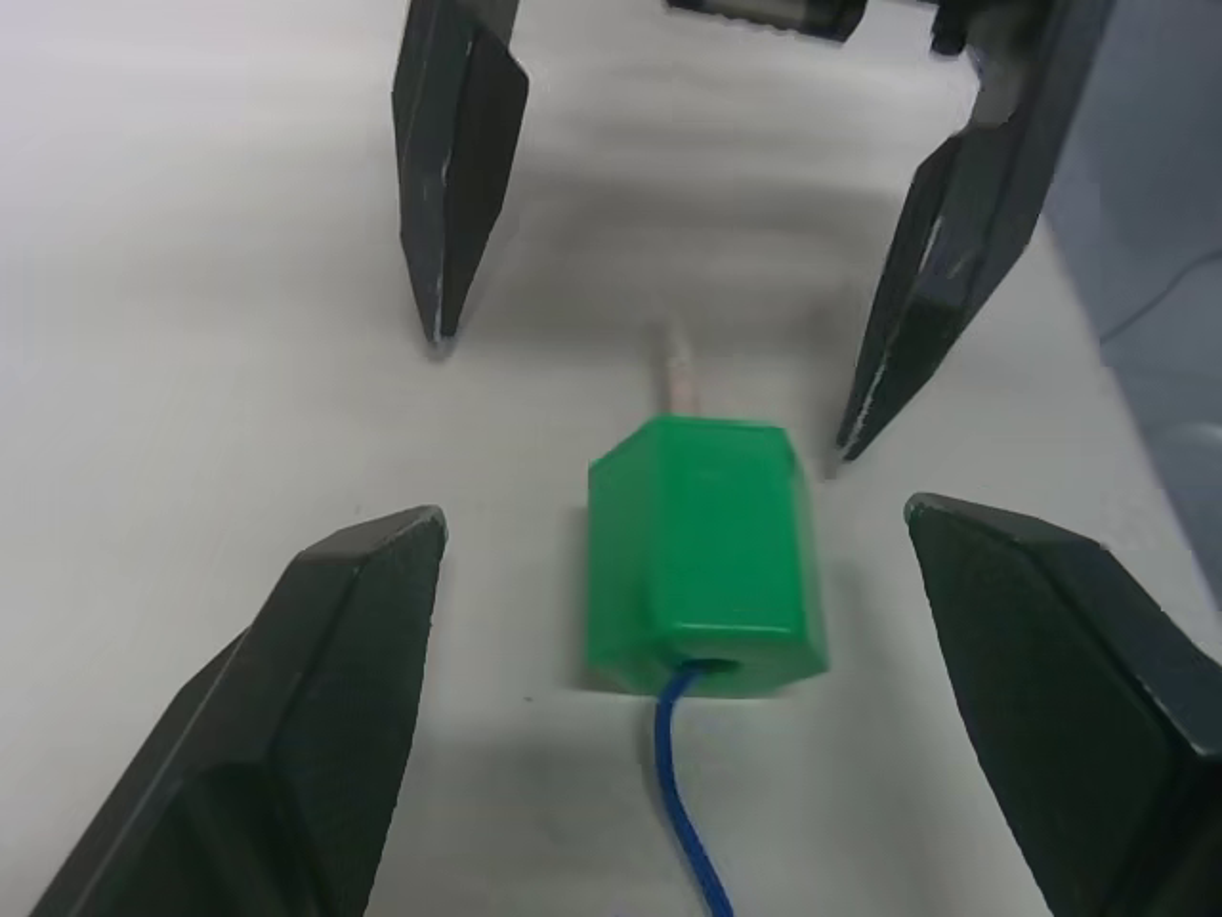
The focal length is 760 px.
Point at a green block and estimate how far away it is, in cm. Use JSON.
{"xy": [701, 535], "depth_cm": 9.1}
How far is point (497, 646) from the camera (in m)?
0.107
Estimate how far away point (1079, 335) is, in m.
0.148
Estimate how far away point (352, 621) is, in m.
0.069
